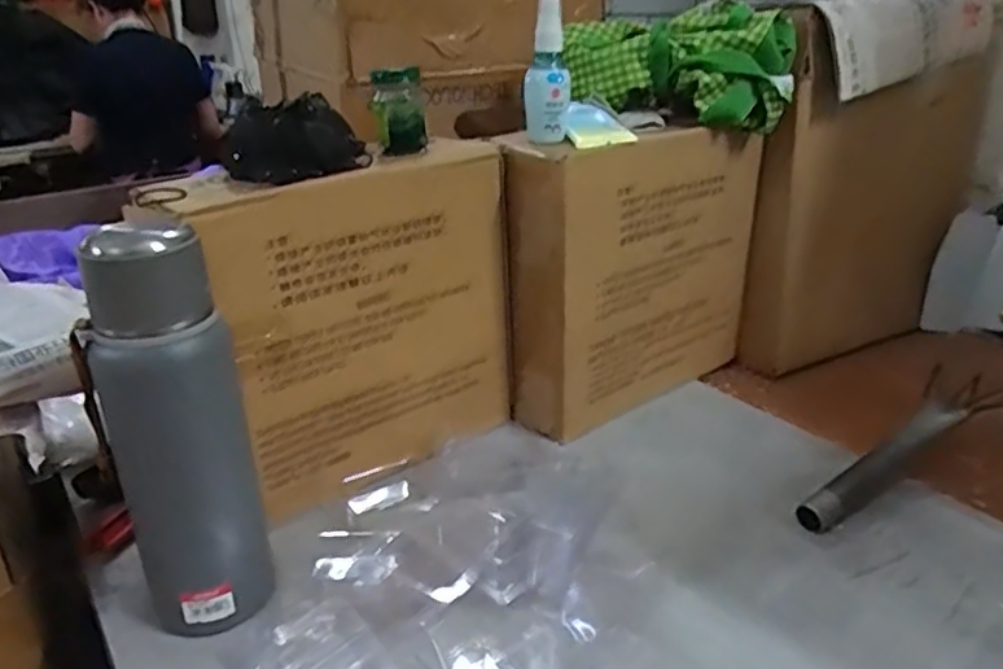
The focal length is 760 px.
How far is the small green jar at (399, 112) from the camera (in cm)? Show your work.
Opposite edges: (393, 68), (404, 155)
Real size ≈ 7.2 cm
Apparent size = sqrt((404 - 393)^2 + (155 - 68)^2) = 88 px
Distance = focal length * real size / apparent size = 760 * 7.2 / 88 = 62.2 cm
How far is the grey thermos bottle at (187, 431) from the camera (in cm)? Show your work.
Opposite edges: (124, 224), (230, 629)
Real size ≈ 26.3 cm
Apparent size = sqrt((230 - 124)^2 + (629 - 224)^2) = 419 px
Distance = focal length * real size / apparent size = 760 * 26.3 / 419 = 47.7 cm
